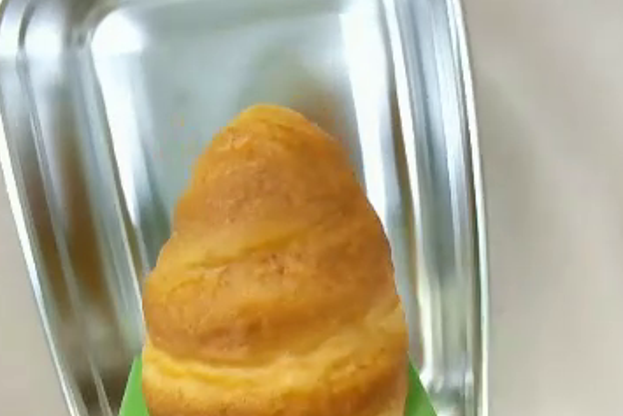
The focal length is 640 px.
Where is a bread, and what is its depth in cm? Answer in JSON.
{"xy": [274, 350], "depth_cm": 10.4}
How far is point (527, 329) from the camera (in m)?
0.217
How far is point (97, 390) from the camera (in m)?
0.205
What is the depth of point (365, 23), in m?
0.193
